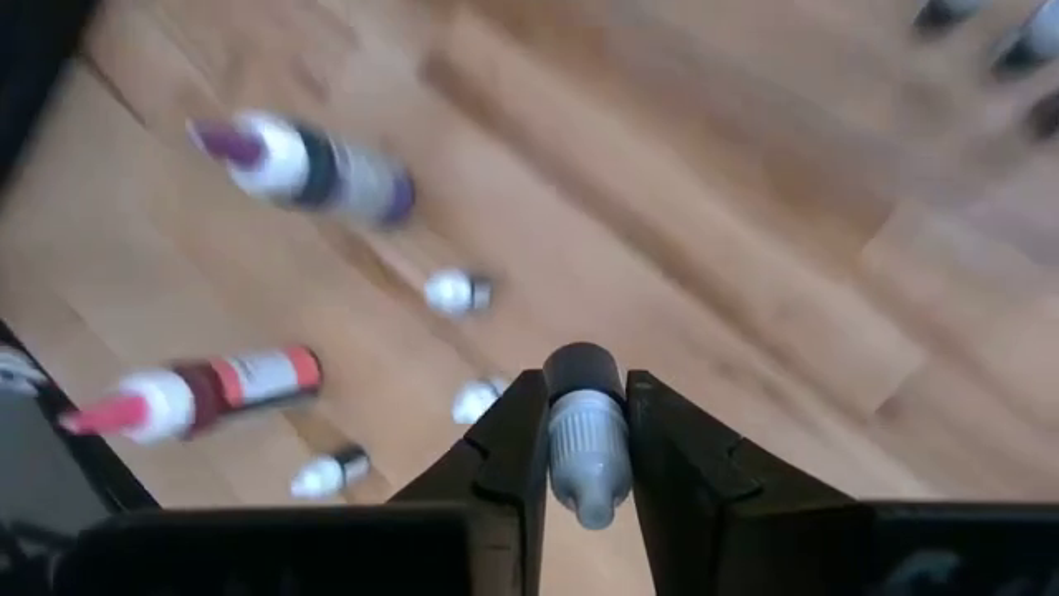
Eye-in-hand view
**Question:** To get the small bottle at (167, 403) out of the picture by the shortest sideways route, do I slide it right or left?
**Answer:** Left.

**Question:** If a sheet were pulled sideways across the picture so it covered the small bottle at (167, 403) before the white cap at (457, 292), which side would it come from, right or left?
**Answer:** Left.

